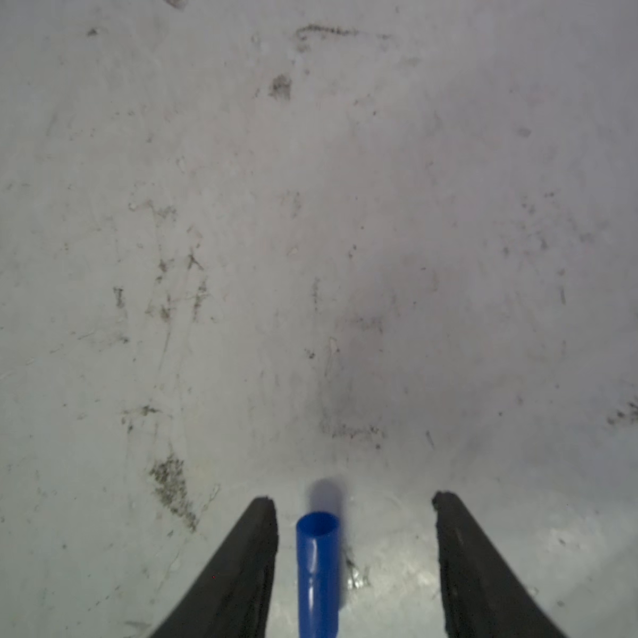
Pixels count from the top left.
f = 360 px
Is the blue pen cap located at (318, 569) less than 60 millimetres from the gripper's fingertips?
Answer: yes
